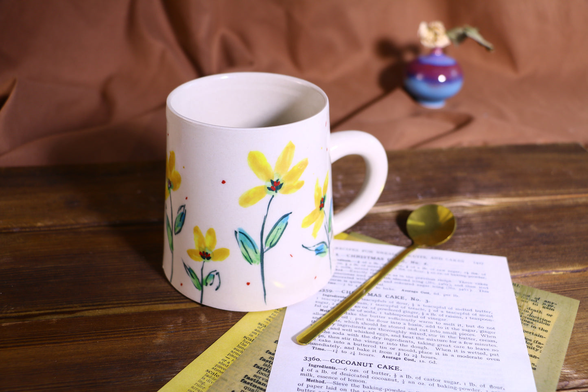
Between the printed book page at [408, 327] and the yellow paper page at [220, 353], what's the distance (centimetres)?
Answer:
8.2 cm
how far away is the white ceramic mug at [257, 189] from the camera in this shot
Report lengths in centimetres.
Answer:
28.2 cm
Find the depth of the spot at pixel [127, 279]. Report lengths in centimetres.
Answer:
32.7 cm
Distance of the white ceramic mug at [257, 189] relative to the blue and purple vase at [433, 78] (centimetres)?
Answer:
32.1 cm
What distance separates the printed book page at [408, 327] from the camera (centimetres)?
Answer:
30.2 cm
